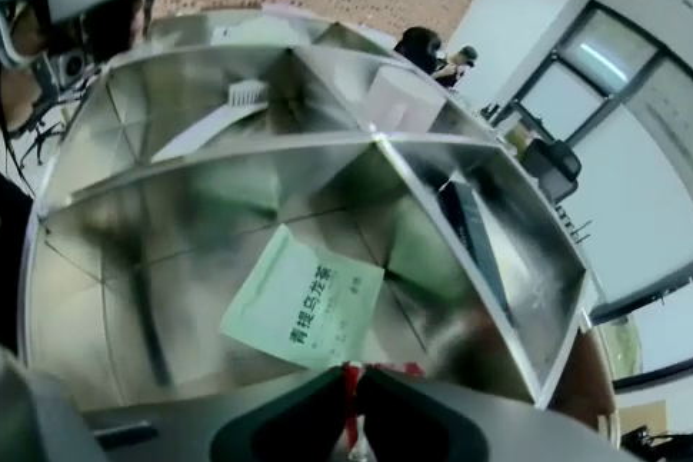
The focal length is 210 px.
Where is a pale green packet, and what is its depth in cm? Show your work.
Pixel: (303, 298)
Edge pixels: (247, 278), (368, 330)
Apparent size = √((368 - 247)² + (330 - 278)²) = 132 px
Physical size ≈ 9.0 cm
Depth = focal length · physical size / apparent size = 210 · 9.0 / 132 = 14.3 cm
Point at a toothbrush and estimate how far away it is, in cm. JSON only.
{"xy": [206, 128], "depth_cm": 16.7}
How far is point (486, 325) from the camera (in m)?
0.104
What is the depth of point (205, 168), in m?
0.093
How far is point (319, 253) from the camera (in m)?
0.157
